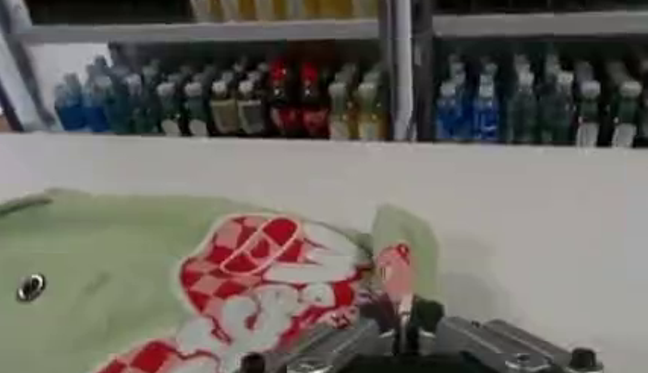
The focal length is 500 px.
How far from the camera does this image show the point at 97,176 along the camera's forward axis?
41.9 centimetres

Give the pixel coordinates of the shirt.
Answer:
(81, 311)

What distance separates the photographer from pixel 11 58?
1.355m

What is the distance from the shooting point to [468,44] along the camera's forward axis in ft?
4.055

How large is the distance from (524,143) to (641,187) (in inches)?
32.43

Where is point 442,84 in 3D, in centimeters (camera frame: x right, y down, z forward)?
(27.8, -23.8, 115.4)

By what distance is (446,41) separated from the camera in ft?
4.066

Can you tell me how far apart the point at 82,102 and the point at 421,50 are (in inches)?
34.25

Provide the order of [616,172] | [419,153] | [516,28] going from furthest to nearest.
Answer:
[516,28] > [419,153] > [616,172]

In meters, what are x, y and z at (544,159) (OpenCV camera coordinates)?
(0.164, -0.020, 0.358)

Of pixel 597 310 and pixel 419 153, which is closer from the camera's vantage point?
pixel 597 310

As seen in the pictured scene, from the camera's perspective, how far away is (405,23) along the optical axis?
3.115 ft

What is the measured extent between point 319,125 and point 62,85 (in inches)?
27.23

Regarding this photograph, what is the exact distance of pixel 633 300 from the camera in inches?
9.05

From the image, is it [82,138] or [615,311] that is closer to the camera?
[615,311]

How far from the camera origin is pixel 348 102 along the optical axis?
1174 mm

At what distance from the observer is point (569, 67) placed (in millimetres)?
1118

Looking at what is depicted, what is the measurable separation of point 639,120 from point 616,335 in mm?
971
